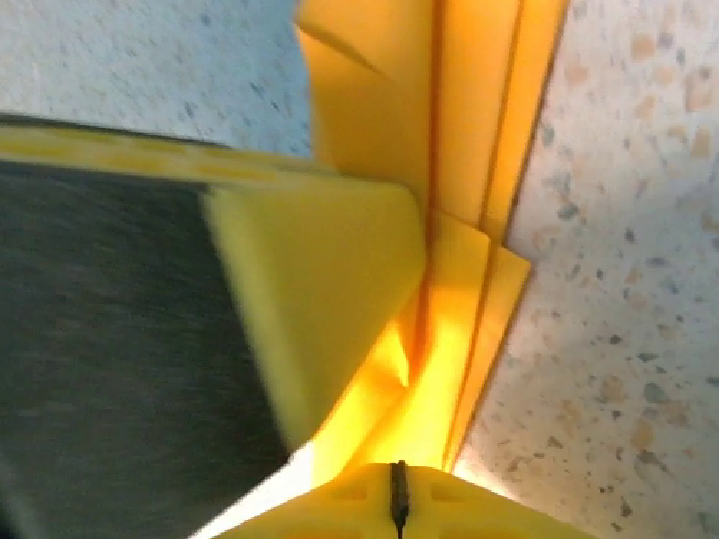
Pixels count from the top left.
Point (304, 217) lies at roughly 0.068m from the camera.
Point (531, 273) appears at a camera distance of 0.086m.
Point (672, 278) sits 0.070m from the camera.
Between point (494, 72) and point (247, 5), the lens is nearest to point (494, 72).
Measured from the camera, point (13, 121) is 0.087m away.
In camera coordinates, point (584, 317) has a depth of 0.080m.
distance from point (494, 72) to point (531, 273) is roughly 0.031m
